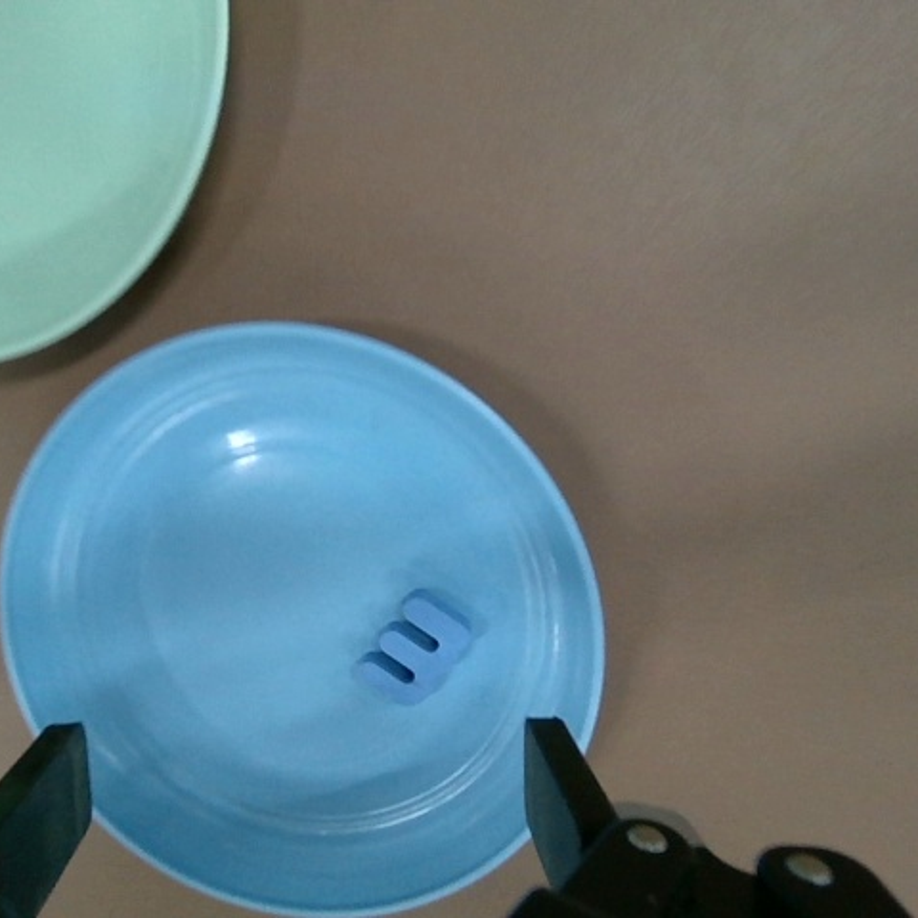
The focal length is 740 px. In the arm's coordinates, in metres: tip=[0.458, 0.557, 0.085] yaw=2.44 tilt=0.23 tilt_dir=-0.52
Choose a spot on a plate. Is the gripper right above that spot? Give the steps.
Plate: at (266, 505)
Where the gripper would land: (380, 604)
Error right in the image ≈ -0.039 m
Error up in the image ≈ 0.032 m
Image right, in the arm's axes = (cos(yaw), sin(yaw)) = (cos(2.44), sin(2.44)) = (-0.764, 0.645)
Image up, in the arm's axes = (-sin(yaw), cos(yaw)) = (-0.645, -0.764)
Move = error right × image right + error up × image up = -0.039 × (-0.764, 0.645) + 0.032 × (-0.645, -0.764) = (0.009, -0.050) m
New position = tip + move = (0.458, 0.557) + (0.009, -0.050) = (0.467, 0.507) m
Length of the move = √(0.009² + (-0.050)²) = 0.051 m
Lined up (within 0.02 m)? 0.051 ≥ 0.02, so no
